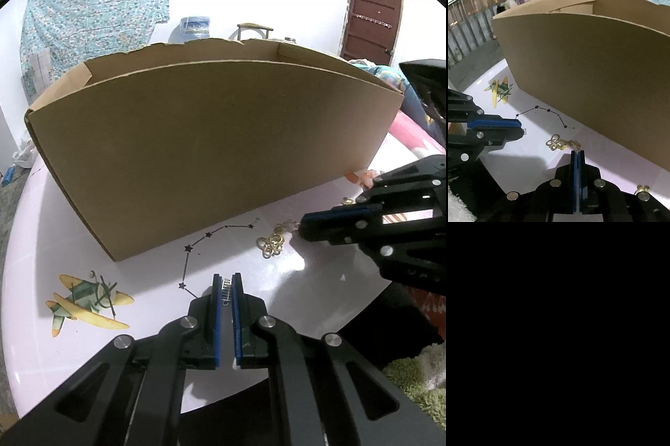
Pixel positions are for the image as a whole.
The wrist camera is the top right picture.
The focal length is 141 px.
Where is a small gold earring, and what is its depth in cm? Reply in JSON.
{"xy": [643, 188], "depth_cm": 11.1}
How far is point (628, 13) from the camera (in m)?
0.189
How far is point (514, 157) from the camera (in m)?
0.138
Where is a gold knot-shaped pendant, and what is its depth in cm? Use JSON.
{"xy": [555, 145], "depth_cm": 14.3}
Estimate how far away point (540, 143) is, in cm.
14.5
